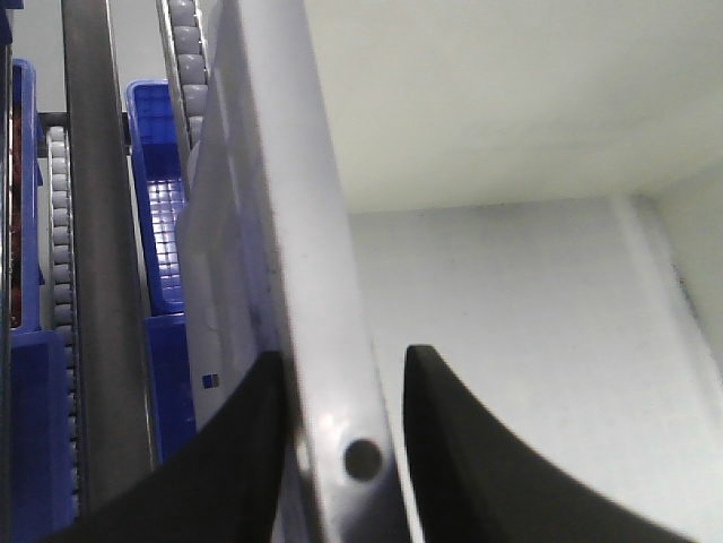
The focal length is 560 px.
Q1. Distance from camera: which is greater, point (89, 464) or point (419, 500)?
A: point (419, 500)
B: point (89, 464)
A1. B: point (89, 464)

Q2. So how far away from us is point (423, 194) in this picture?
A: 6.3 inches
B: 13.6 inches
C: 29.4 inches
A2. B: 13.6 inches

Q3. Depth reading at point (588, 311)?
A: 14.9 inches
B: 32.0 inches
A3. A: 14.9 inches

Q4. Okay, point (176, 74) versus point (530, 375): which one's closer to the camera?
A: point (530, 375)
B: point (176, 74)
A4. A: point (530, 375)

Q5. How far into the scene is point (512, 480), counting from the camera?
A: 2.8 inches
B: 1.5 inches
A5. A: 2.8 inches

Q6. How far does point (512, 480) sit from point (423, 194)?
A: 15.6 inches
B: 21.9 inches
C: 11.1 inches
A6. C: 11.1 inches

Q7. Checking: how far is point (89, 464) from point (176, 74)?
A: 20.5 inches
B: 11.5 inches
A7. B: 11.5 inches

